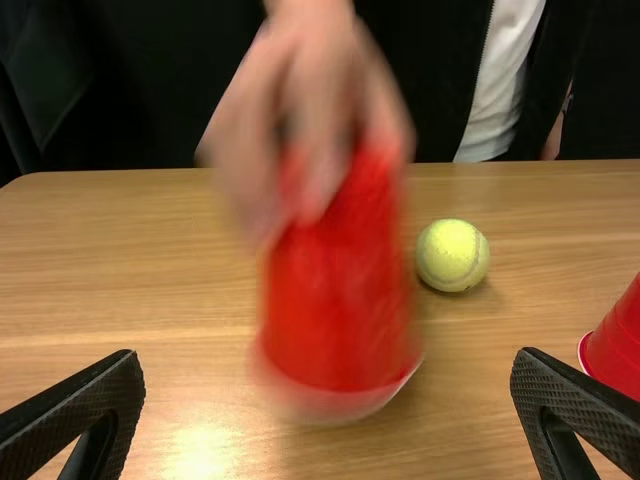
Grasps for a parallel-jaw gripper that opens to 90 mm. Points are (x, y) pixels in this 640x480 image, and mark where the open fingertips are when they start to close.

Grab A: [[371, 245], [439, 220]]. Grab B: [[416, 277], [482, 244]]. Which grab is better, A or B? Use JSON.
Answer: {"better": "B", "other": "misses"}

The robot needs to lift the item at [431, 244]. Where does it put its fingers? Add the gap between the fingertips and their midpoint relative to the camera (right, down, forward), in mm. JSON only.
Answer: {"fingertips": [[406, 239], [495, 282]], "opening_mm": 87, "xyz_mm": [106, 18, 334]}

